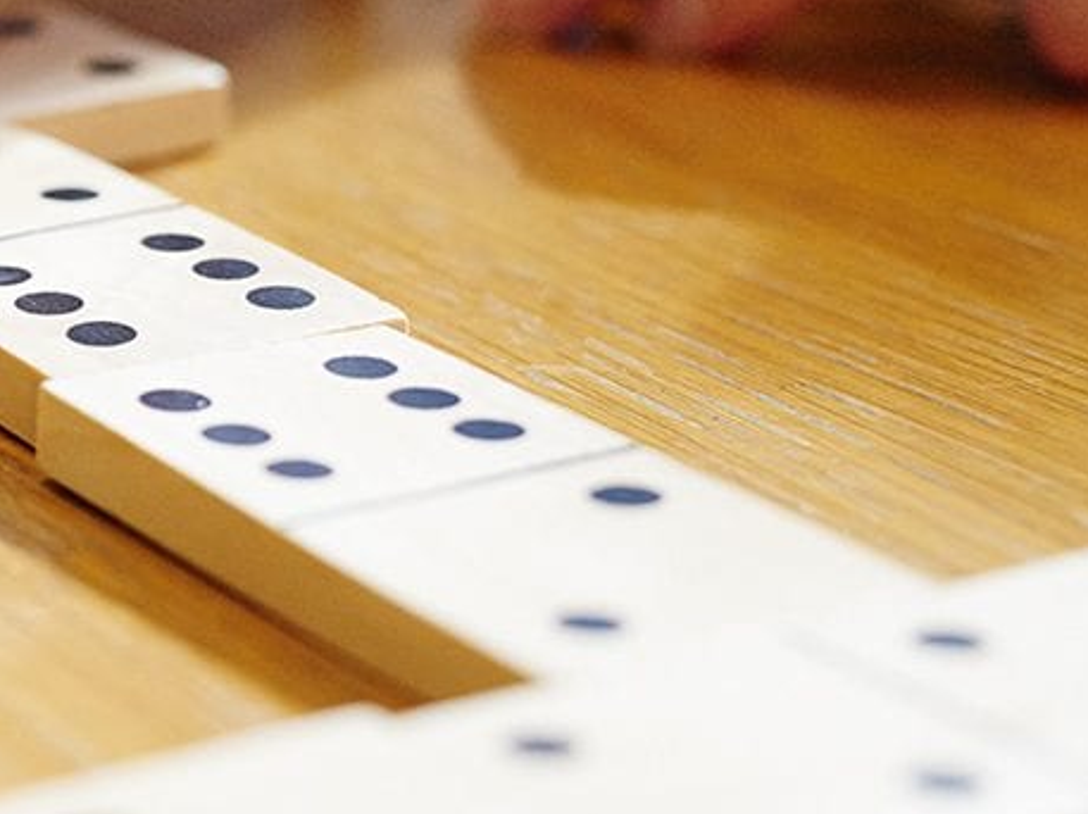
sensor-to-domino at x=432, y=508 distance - 17.0 in
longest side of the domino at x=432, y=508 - 3.2 in
